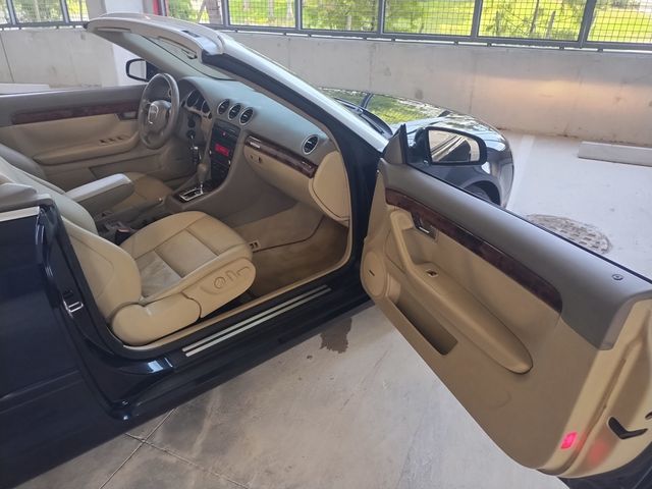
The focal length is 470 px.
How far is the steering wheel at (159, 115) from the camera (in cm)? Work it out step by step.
Endpoints: (166, 73), (152, 149)
Physical size ≈ 38.3 cm
Apparent size = √((166 - 152)² + (149 - 73)²) = 77 px
Distance = focal length · physical size / apparent size = 470 · 38.3 / 77 = 233.8 cm
